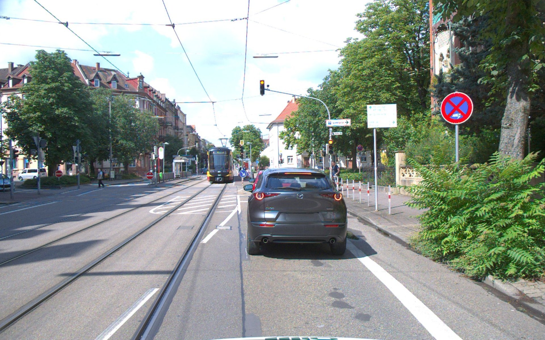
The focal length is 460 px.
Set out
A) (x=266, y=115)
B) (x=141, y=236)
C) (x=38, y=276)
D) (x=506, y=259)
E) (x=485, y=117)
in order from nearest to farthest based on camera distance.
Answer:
(x=506, y=259) < (x=38, y=276) < (x=141, y=236) < (x=485, y=117) < (x=266, y=115)

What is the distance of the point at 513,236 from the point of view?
247 inches

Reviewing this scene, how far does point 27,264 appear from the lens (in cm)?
754

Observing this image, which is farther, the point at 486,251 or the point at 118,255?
the point at 118,255

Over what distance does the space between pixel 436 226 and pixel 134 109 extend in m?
71.0

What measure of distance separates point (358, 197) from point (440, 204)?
13.3m

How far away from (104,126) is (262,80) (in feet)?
107

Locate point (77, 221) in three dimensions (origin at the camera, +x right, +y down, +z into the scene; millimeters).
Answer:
(-5979, 1568, 13759)

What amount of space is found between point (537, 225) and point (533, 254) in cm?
40

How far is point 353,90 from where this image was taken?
37.4 meters

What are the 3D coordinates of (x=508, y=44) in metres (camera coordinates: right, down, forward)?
(3.61, -1.83, 7.14)

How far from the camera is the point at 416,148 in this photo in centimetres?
2092

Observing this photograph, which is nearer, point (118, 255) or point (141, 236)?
point (118, 255)

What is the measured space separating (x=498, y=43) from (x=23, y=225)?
1326 centimetres

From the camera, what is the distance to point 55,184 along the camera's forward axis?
4309cm

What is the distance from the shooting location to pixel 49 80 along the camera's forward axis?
4622 cm

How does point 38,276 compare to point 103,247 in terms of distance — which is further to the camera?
point 103,247

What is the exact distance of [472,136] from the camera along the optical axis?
1540cm

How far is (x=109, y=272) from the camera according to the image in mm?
6797

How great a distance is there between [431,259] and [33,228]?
10.2 m

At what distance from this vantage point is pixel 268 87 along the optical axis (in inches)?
1086

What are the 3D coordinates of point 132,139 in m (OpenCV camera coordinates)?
(-22.30, -4.07, 70.71)

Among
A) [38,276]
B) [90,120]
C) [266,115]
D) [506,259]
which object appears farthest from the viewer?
[266,115]
